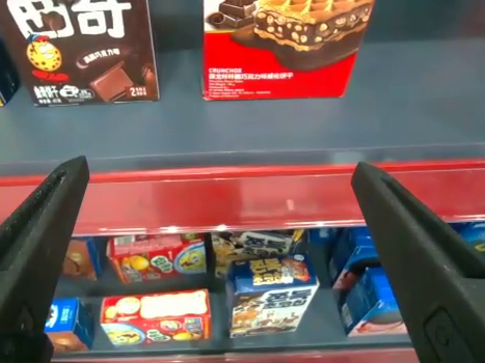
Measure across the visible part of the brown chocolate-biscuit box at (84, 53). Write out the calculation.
True size ≈ 9.6 cm
Opposite edges: (8, 53), (154, 53)
Apparent size = 154 − 8 = 146 px
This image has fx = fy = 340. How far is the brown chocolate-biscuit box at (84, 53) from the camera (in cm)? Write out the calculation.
Distance from the camera = focal length × true size / apparent size = 340 × 9.6 / 146 = 22.4 cm
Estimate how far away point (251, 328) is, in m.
0.508
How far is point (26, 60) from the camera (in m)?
0.227
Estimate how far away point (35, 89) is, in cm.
24.3
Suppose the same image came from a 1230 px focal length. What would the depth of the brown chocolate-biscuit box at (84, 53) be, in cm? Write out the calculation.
Distance from the camera = focal length × true size / apparent size = 1230 × 9.6 / 146 = 80.9 cm
